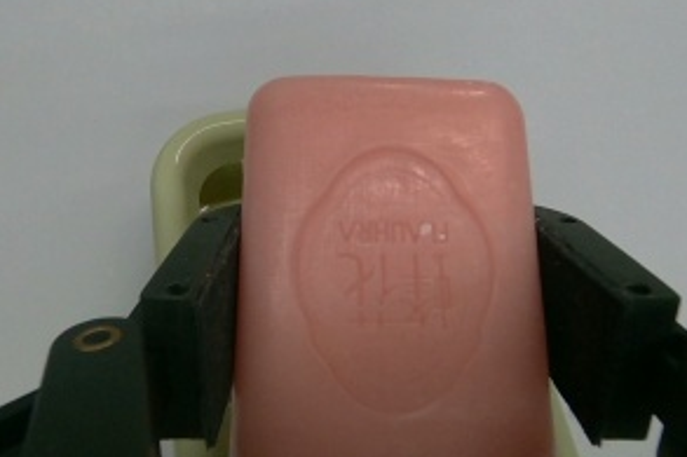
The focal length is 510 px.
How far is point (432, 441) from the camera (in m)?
0.07
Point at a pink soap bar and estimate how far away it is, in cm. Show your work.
Location: (392, 376)
Edges: (240, 285), (538, 285)
Apparent size = 538 - 240 = 298 px
Physical size ≈ 4.4 cm
Distance = focal length × physical size / apparent size = 510 × 4.4 / 298 = 7.5 cm
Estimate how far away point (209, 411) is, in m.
0.07
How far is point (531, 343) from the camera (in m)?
0.07
